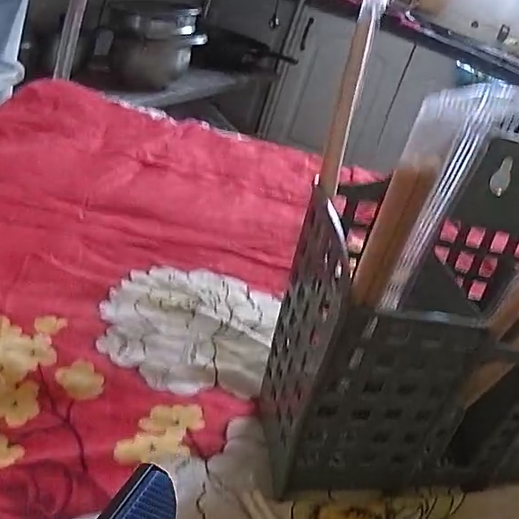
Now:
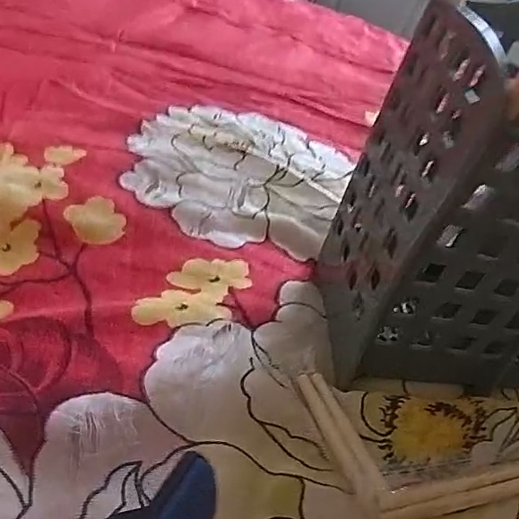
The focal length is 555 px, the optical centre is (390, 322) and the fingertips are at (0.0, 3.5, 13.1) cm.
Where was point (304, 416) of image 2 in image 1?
out of view
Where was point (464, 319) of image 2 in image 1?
[366, 441]
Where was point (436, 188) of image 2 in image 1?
[318, 352]
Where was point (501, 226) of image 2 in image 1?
[374, 373]
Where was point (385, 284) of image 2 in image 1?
[295, 423]
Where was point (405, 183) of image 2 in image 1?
[302, 344]
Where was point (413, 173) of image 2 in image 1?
[306, 338]
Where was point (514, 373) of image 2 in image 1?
[422, 475]
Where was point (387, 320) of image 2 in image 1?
[303, 448]
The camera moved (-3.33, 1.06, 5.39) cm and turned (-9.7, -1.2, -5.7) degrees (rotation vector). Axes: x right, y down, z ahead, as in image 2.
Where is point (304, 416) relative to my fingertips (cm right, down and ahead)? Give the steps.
Same point in image 1: out of view, so can't triangulate
Estimated depth: about 16.7 cm
Right of the camera = (x - centre x) * depth / focal length = (304 - 390) * 16.7 / 555 = -2.6 cm
Down from the camera = (y - centre y) * depth / focal length = (416 - 322) * 16.7 / 555 = 2.8 cm
Offset = (right, down, depth) - fingertips = (-2.6, 2.8, 16.7) - (0.0, 3.5, 13.1) = (-2.6, -0.7, 3.6) cm
Between the fingers? no
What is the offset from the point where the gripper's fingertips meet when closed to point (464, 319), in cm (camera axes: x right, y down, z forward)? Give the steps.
Same point in image 1: (366, 441)
Lens distortion: small
Without the rotation = (366, 441) rotated by (9.7, 1.2, 5.7) degrees = (371, 343)
Parallax in x = 371 - 464 = -93 px
Pixels from centre = 371 - 390 = -19 px
Depth = (focal length * move right - pixels from centre * move ahead) / parallax = (555 * (-3.33) - (-19) * 5.39) / (-93) = (-1848.15 - (-102.41)) / (-93) = -1745.74 / (-93) = 18.8 cm
Right of the camera = (x - centre x) * depth / focal length = (464 - 390) * 18.8 / 555 = 2.5 cm
Down from the camera = (y - centre y) * depth / focal length = (319 - 322) * 18.8 / 555 = -0.1 cm
Offset = (right, down, depth) - fingertips = (2.5, -0.1, 18.8) - (0.0, 3.5, 13.1) = (2.5, -3.6, 5.7) cm
Between the fingers? no
